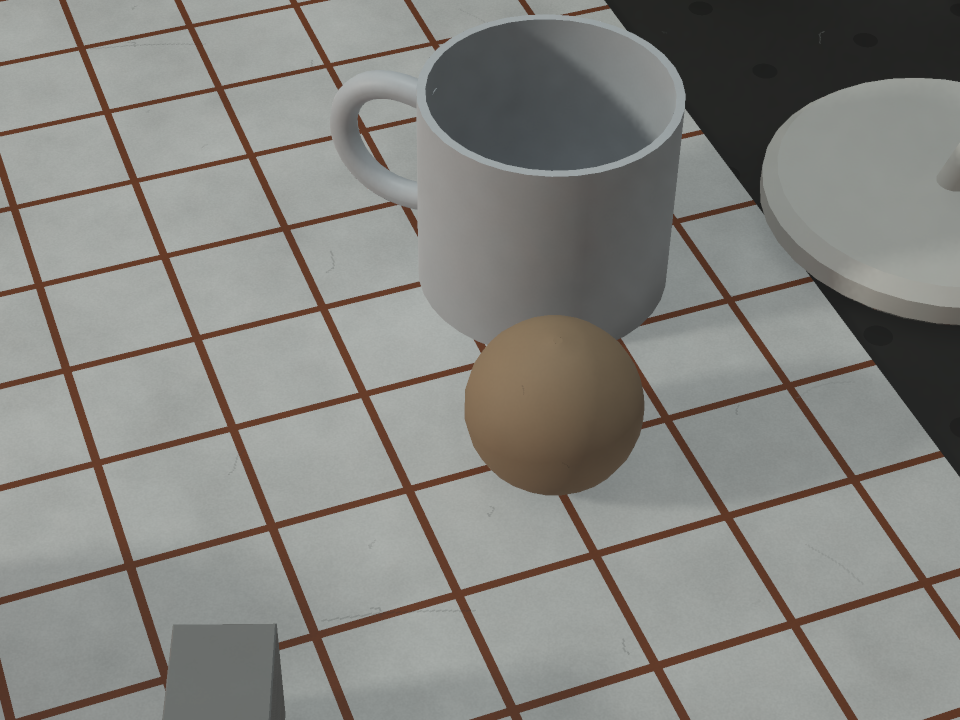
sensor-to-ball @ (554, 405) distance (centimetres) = 58
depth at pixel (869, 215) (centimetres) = 69
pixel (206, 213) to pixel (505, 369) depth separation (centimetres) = 13
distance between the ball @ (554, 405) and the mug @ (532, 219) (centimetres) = 7
